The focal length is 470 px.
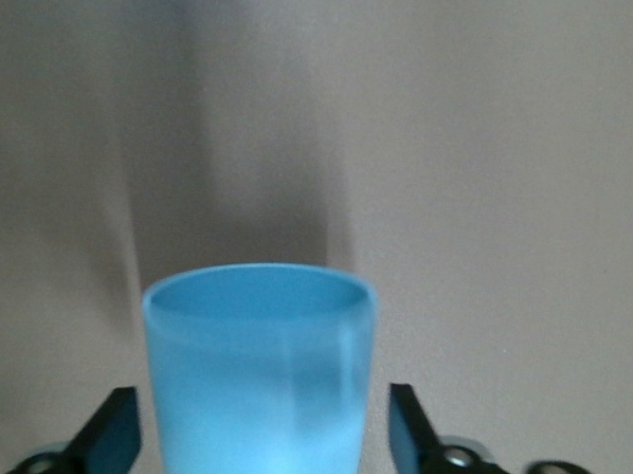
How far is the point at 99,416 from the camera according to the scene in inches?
5.14

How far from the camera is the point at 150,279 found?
18.9 centimetres

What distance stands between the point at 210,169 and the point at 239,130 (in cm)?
2.0

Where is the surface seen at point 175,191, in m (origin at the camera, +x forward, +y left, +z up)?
(0.188, 0.057, 0.018)

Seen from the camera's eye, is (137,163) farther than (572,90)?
No

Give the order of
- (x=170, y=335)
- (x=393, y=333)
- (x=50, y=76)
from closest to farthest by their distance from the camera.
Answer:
(x=170, y=335)
(x=50, y=76)
(x=393, y=333)

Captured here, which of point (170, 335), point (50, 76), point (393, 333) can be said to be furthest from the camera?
point (393, 333)

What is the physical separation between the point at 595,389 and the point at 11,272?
26.3 cm

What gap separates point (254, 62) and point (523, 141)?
0.397 ft

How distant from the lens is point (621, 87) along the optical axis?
0.214 meters

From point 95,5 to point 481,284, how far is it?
19.7 centimetres

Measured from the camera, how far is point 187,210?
7.45 inches

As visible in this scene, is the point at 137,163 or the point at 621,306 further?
the point at 621,306

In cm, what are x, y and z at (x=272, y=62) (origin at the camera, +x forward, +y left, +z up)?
(18.9, 1.8, 7.1)

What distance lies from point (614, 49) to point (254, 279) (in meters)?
0.187

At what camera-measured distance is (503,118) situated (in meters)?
0.207

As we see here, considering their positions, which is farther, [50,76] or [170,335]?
[50,76]

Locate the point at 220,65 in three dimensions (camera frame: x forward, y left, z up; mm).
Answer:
(186, 39, 69)

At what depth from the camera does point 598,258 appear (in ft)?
0.722

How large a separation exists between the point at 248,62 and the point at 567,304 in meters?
0.177

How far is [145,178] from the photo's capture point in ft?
0.607

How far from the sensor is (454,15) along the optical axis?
0.199 m

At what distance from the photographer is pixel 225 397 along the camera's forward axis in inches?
5.05
